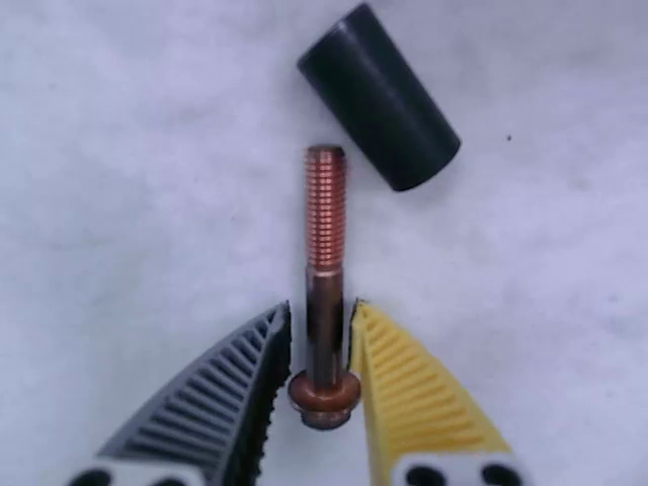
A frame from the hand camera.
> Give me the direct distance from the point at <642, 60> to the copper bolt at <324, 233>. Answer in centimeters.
8.3 cm.
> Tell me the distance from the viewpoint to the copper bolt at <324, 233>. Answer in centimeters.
11.0 cm.
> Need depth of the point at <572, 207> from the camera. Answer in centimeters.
11.7 cm.
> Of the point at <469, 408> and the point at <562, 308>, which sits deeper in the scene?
The point at <562, 308>.
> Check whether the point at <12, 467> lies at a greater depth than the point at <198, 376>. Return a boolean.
True
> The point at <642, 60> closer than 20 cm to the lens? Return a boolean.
True
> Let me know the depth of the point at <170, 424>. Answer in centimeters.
8.5 cm.
